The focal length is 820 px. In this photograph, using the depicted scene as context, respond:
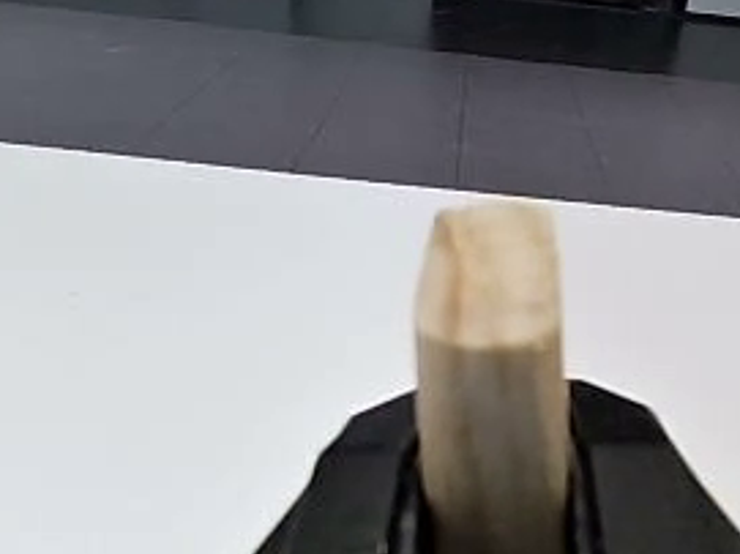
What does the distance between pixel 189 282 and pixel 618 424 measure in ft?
0.915

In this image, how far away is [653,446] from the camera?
0.070 meters

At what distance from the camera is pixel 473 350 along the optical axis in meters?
0.066

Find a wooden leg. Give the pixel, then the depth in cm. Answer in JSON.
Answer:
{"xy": [490, 315], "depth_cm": 6.8}

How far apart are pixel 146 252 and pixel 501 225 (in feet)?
0.977

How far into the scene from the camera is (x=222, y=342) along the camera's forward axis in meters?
0.302

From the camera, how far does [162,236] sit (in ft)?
1.230

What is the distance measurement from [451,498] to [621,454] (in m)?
0.016

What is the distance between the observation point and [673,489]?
0.213 feet

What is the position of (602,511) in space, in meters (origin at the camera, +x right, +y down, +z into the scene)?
(0.018, 0.019, 0.063)

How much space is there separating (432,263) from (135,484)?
184 millimetres

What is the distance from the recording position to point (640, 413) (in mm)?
77

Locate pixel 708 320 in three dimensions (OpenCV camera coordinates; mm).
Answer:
(138, 16, 322)

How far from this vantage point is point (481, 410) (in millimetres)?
67

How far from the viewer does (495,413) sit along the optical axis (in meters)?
0.067
